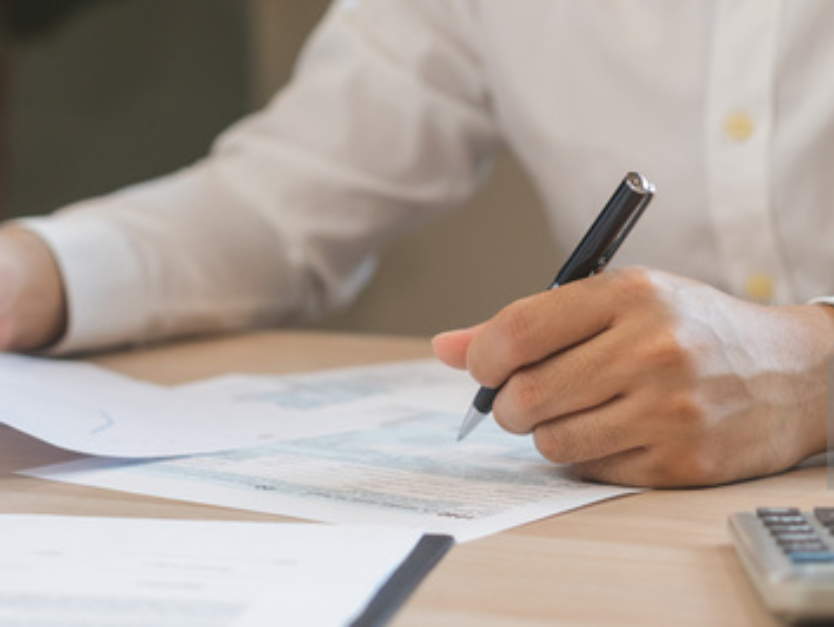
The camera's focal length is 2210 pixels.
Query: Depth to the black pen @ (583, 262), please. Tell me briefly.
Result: The black pen @ (583, 262) sits about 91.5 centimeters away.
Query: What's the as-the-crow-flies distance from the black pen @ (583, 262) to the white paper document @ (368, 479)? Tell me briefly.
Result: I get 12.6 centimeters.
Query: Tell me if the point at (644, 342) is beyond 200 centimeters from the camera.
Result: no
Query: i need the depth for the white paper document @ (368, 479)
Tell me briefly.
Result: The white paper document @ (368, 479) sits about 89.9 centimeters away.
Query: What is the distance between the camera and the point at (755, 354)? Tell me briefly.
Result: 89.8 centimeters or so.
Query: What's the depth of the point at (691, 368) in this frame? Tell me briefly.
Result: Maybe 87.6 centimeters.
